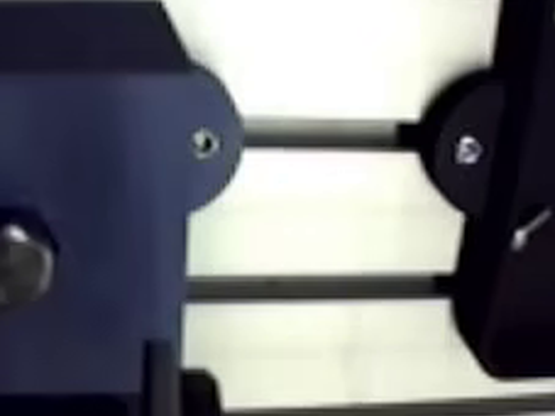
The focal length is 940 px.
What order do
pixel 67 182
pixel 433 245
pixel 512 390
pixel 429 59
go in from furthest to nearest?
pixel 512 390, pixel 433 245, pixel 429 59, pixel 67 182

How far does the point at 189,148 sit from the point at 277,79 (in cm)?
7.7

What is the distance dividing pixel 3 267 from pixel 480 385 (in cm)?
19.4

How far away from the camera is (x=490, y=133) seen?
26.9cm

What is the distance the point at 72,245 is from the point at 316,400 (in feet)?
0.463

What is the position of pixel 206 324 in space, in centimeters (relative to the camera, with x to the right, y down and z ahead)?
(-2.2, 3.6, 28.7)

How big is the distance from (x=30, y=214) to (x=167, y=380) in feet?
0.181

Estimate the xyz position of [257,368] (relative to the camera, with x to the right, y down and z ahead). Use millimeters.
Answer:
(-6, 51, 297)

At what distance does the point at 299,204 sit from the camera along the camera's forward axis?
0.276 meters

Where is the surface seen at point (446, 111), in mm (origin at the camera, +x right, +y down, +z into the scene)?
(49, -28, 266)

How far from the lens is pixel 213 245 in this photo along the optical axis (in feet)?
0.907

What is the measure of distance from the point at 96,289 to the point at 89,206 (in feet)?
0.064

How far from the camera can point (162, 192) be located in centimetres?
19.0

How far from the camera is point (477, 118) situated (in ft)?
0.875

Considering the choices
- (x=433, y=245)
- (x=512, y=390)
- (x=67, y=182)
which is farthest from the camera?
(x=512, y=390)

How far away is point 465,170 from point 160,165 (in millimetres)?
116

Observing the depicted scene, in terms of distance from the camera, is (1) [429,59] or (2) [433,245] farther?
(2) [433,245]

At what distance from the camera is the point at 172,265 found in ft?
0.647

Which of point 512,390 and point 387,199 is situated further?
point 512,390

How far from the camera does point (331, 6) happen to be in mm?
253

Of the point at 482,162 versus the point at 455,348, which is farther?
the point at 455,348

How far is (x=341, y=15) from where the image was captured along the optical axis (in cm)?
25.5

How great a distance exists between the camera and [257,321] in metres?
0.290
